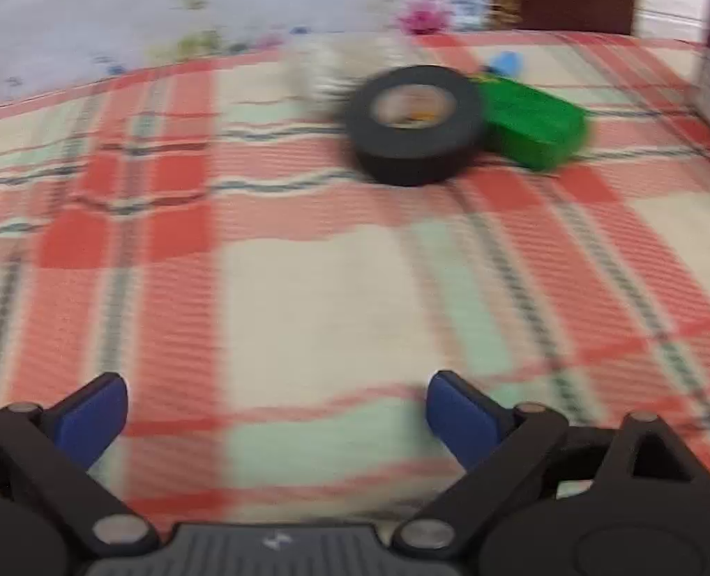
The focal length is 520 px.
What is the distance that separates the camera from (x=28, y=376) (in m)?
0.145

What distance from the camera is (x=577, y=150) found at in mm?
248

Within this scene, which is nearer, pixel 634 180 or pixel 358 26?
pixel 634 180

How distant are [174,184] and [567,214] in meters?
0.175

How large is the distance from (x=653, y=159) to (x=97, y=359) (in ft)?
0.955

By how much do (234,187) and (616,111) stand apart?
0.250m

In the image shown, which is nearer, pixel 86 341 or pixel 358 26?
pixel 86 341

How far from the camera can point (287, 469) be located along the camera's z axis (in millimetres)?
129

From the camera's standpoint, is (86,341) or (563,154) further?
(563,154)

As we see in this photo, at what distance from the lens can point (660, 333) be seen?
0.165 meters

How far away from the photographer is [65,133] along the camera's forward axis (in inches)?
10.34

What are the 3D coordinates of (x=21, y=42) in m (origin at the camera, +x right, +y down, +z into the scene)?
(-0.255, -0.194, 0.313)

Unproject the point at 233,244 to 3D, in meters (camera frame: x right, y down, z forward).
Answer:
(-0.046, -0.016, 0.193)

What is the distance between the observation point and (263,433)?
0.137 metres

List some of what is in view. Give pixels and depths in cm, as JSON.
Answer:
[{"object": "green box", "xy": [540, 128], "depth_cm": 23.6}, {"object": "black tape roll", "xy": [415, 125], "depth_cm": 22.4}, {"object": "plaid cloth", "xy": [289, 299], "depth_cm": 17.5}]

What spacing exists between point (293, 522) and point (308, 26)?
372mm

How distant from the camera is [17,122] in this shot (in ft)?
0.933

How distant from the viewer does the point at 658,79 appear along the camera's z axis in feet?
1.125
